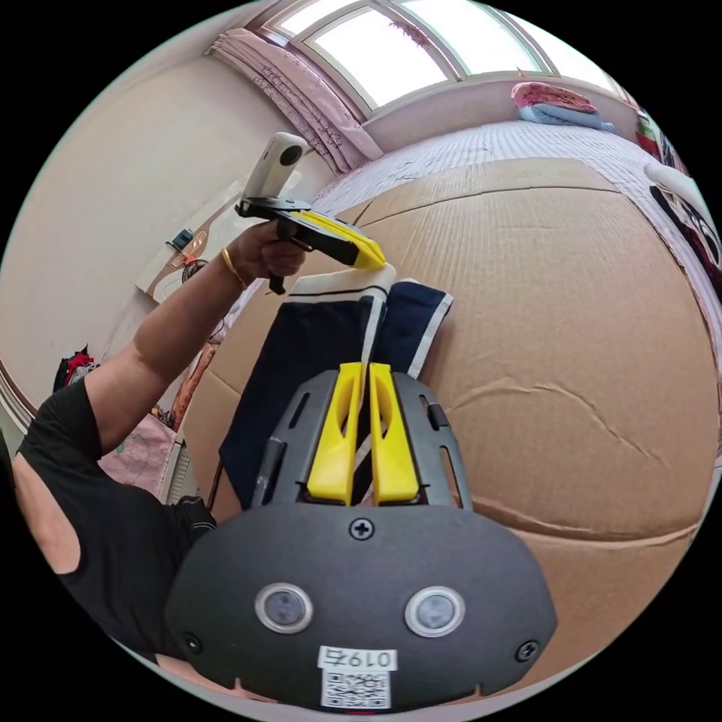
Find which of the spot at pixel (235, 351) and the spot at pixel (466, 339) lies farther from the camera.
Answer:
the spot at pixel (235, 351)
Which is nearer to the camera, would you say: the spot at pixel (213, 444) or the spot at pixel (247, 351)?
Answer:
the spot at pixel (213, 444)
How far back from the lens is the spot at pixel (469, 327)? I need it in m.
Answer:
~0.248 m
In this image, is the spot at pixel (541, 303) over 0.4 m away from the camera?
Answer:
no
